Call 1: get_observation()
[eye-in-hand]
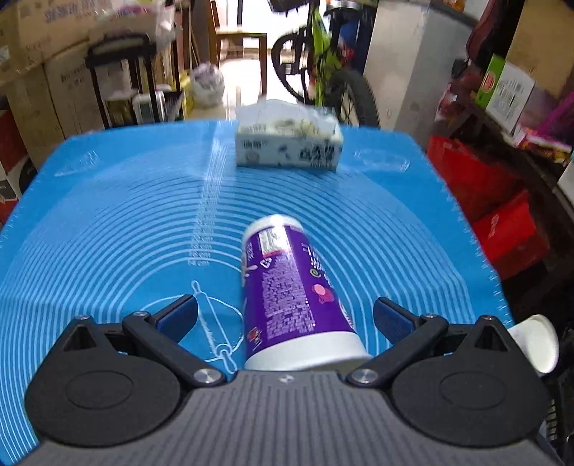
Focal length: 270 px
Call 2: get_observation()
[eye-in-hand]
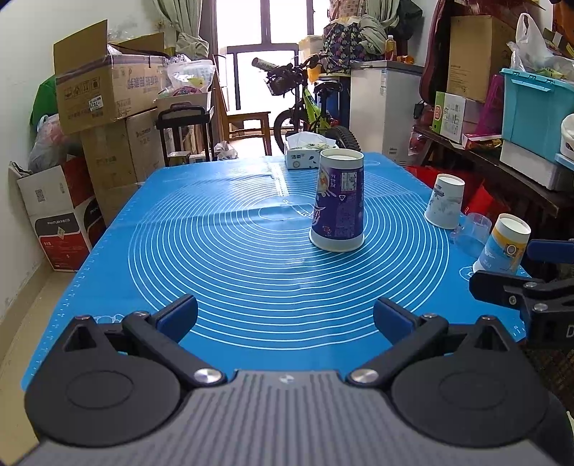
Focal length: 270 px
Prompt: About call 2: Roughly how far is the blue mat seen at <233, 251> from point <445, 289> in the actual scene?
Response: 0.285 m

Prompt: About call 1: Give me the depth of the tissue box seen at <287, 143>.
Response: 0.328 m

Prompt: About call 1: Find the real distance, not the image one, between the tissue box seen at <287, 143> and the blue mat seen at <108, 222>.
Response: 0.242 m

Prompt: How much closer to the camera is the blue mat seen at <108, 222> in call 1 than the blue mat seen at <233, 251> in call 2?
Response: 0.105 m

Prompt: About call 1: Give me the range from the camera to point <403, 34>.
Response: 0.967 m

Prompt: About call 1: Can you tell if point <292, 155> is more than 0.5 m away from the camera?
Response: nope

